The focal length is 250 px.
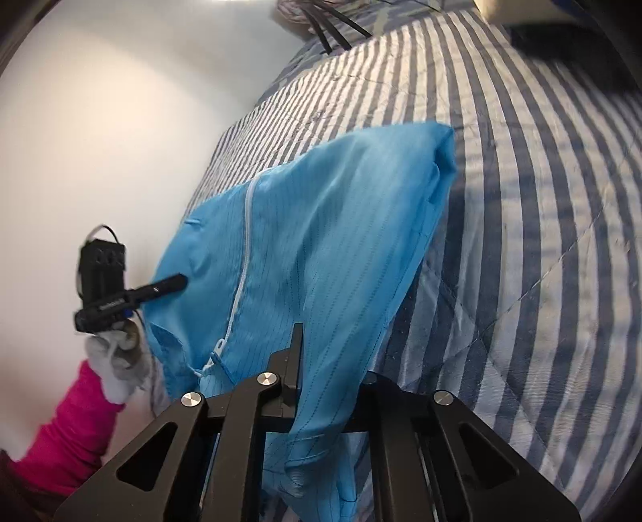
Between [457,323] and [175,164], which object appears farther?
[175,164]

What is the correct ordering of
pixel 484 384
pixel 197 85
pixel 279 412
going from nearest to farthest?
pixel 279 412
pixel 484 384
pixel 197 85

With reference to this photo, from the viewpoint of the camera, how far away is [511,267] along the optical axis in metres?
0.13

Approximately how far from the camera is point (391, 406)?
63 mm

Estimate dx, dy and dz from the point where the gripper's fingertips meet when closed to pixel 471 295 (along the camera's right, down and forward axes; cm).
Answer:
(10.3, -1.9, 1.4)

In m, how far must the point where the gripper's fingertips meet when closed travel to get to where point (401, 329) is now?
0.07

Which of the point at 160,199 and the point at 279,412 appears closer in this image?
the point at 279,412

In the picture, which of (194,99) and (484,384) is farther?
(194,99)

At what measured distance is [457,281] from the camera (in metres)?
0.15

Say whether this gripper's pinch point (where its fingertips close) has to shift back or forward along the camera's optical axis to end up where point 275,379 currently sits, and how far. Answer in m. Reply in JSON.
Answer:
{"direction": "back", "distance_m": 0.053}

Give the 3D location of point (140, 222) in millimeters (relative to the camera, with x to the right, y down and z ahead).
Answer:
(-385, -102, 432)

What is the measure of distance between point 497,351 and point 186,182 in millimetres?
624

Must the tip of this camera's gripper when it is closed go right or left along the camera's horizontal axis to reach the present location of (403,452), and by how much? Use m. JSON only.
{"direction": "right", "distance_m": 0.020}

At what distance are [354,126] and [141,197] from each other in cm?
45.7

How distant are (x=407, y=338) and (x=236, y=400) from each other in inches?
5.02

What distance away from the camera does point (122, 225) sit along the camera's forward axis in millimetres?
400

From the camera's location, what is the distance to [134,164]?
394 mm

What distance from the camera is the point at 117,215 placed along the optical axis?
388 mm

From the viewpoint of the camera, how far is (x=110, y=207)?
14.67 inches

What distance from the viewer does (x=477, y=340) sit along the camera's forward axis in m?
0.13

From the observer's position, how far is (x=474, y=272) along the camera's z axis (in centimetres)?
14.6

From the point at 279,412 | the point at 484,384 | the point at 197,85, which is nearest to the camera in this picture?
the point at 279,412

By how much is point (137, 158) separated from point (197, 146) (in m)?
0.16

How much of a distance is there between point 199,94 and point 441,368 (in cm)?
71.6

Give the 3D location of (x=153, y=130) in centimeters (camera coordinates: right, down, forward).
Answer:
(-37.3, -31.6, 40.6)

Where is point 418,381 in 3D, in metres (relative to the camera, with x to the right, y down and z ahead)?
(0.067, 0.074, 0.142)
